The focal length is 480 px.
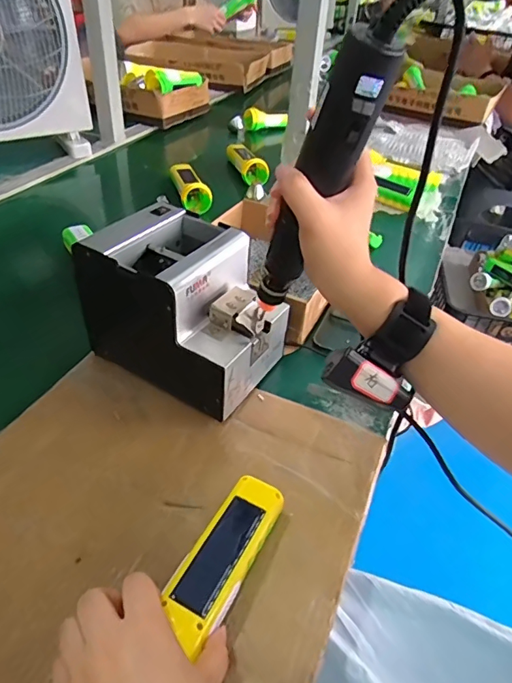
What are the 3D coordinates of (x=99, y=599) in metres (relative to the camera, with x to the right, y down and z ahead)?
(-0.096, 0.158, 0.292)

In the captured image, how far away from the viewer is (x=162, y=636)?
270 mm

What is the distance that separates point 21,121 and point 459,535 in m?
1.02

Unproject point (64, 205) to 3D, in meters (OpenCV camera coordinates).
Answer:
(-0.416, -0.295, 1.037)

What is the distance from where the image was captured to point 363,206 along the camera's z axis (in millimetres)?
353

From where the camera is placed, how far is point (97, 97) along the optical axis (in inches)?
40.08

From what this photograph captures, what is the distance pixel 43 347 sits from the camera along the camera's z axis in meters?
1.07

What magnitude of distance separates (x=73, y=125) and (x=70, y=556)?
89.1cm

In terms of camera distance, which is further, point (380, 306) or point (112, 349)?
point (112, 349)

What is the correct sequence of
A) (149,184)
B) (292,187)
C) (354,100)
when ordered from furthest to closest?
(149,184) → (292,187) → (354,100)

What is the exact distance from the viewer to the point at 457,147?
3.785 ft

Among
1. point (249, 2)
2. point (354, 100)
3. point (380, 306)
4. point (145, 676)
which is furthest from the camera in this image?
point (249, 2)

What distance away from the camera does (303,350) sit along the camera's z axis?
57.6cm

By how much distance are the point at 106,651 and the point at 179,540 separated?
0.13 m

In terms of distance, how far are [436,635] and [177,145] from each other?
1115 millimetres

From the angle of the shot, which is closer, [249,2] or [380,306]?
[380,306]

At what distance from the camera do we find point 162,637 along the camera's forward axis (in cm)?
26.9

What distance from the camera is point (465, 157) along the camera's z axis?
3.631 ft

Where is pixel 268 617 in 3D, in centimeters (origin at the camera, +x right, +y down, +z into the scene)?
(0.9, 20.2, 35.0)

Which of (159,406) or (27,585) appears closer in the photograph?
(27,585)

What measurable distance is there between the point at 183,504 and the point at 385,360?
0.21 meters

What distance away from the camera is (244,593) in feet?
1.18

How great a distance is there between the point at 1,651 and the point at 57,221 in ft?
2.96
